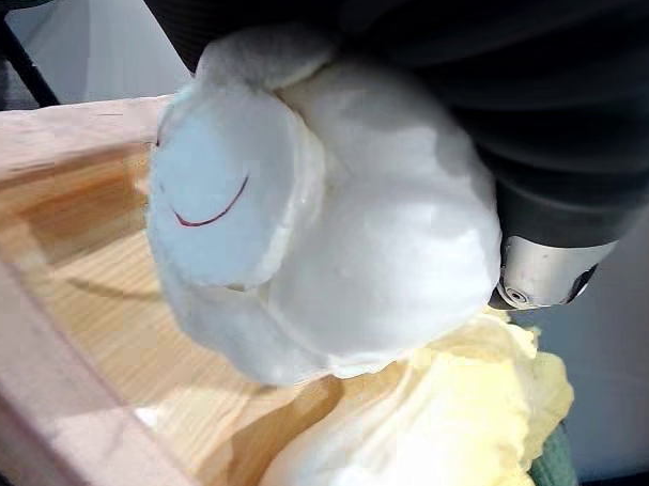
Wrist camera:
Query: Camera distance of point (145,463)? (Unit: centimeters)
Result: About 7.4 cm.
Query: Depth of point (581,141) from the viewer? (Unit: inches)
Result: About 1.7 in.
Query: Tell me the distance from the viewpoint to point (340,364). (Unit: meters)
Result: About 0.063 m.
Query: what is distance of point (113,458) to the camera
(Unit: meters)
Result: About 0.069 m.
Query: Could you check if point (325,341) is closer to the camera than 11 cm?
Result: Yep.
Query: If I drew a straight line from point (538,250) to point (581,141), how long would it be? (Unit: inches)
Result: About 1.1 in.
